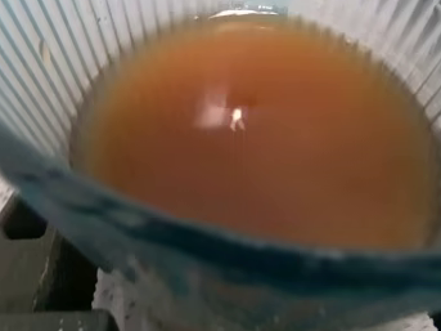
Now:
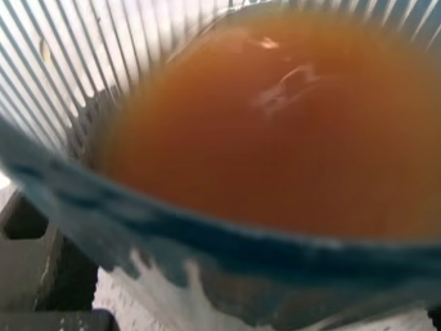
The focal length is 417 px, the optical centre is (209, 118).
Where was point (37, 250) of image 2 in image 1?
on the gripper
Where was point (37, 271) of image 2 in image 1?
on the gripper
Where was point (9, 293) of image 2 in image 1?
on the gripper
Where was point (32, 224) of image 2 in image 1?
on the gripper
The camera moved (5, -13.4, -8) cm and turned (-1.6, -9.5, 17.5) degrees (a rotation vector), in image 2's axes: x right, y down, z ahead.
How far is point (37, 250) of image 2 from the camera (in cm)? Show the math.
In image 1: it moves with the camera, so can't triangulate
Depth ≈ 7.9 cm
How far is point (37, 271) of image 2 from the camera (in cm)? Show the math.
In image 1: it moves with the camera, so can't triangulate
Depth ≈ 7.5 cm
